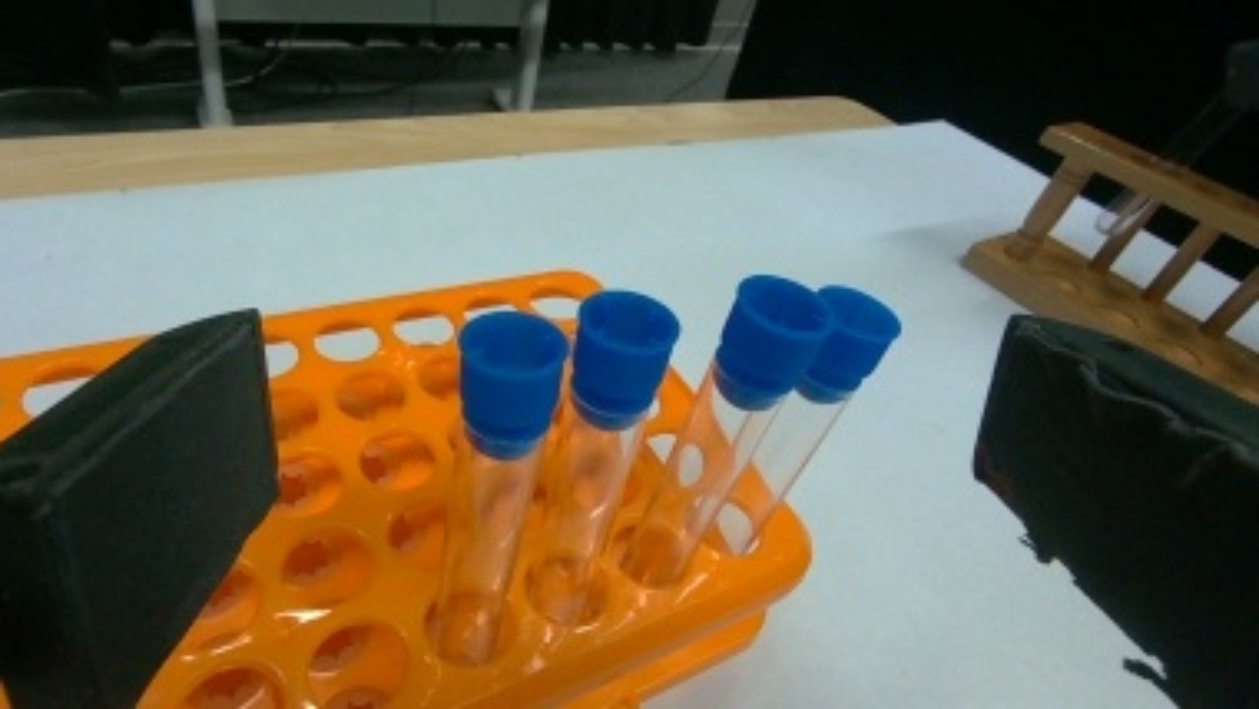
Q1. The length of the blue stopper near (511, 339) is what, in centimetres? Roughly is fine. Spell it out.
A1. Two centimetres.

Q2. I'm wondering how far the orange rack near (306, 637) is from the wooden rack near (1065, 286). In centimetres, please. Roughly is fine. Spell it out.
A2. Forty centimetres.

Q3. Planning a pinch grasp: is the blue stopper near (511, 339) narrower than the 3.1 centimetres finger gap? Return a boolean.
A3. True

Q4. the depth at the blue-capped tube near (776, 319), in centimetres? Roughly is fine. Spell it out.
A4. Twelve centimetres.

